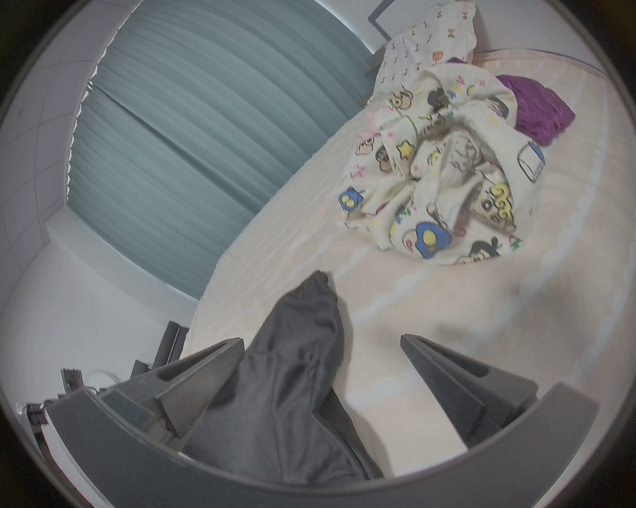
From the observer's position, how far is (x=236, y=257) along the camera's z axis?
857 millimetres

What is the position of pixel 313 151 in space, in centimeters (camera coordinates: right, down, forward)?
(-3.1, -82.4, 124.9)

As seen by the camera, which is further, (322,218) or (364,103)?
(364,103)

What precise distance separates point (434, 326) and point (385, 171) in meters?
0.18

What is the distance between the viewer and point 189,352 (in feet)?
2.02

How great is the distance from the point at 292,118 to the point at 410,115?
4.243 feet

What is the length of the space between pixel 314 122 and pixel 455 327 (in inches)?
57.85

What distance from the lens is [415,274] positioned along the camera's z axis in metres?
0.16

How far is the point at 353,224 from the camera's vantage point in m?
0.25

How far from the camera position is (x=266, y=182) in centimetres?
136.1

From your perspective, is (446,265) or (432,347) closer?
(432,347)

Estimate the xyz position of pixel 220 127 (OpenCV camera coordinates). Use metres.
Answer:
(-0.743, -0.976, 1.023)

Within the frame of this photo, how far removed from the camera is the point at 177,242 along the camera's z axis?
5.256 feet

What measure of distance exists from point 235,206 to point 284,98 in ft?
3.27

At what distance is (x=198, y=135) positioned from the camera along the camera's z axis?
1.02m

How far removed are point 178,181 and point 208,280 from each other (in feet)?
4.29

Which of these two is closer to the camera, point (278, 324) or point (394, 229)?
point (394, 229)

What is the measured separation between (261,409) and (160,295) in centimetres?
262.3

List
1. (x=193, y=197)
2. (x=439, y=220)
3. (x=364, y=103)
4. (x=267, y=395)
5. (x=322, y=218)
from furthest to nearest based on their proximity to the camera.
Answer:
(x=193, y=197), (x=364, y=103), (x=322, y=218), (x=267, y=395), (x=439, y=220)

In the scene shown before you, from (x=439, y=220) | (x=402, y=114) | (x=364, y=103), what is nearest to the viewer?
(x=439, y=220)

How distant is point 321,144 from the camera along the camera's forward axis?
1221 millimetres

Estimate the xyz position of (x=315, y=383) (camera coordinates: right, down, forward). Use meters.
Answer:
(-0.002, 0.136, 0.155)

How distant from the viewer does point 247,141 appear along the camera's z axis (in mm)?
1129
